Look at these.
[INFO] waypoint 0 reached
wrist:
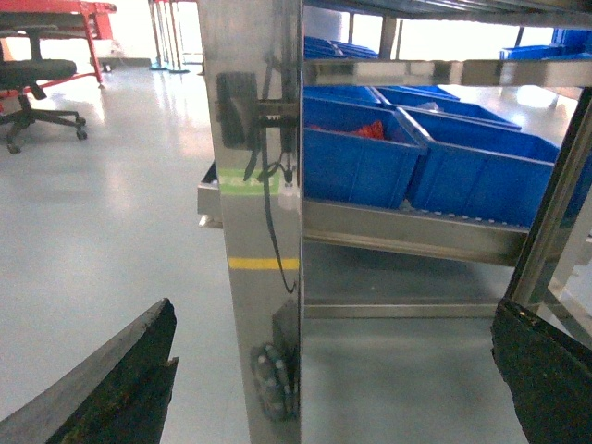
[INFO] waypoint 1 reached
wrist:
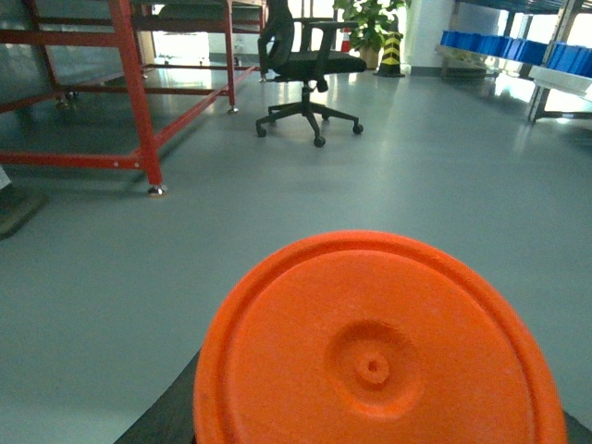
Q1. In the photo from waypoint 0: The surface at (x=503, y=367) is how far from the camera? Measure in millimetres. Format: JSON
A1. {"value_mm": 96}

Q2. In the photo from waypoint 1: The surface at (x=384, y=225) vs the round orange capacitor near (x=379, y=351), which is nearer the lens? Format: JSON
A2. {"value": "round orange capacitor near (x=379, y=351)"}

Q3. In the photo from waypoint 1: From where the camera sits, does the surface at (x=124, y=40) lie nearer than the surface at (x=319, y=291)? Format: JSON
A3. {"value": false}

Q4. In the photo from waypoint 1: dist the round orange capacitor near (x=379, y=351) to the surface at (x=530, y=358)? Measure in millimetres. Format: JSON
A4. {"value_mm": 27}

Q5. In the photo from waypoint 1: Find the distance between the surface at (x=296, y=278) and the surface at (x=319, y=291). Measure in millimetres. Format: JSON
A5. {"value_mm": 5}

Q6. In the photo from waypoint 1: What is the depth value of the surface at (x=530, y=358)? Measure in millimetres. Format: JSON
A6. {"value_mm": 66}

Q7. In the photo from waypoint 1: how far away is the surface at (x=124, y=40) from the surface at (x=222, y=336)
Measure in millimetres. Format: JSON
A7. {"value_mm": 1393}

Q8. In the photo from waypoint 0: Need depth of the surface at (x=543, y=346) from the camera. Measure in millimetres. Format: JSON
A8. {"value_mm": 81}

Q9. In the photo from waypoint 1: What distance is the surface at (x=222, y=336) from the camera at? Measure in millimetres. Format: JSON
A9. {"value_mm": 69}

